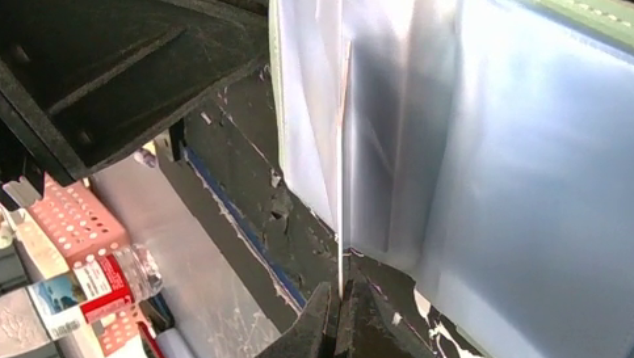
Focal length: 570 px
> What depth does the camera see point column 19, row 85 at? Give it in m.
0.166 m from the camera.
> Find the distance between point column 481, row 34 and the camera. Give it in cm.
Its depth is about 11.7 cm.
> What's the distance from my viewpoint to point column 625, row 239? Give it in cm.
The camera is 10.1 cm from point column 625, row 239.
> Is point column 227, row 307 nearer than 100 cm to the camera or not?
Yes.
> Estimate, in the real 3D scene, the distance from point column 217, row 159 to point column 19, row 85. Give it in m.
About 0.171 m apart.
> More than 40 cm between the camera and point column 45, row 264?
Yes.
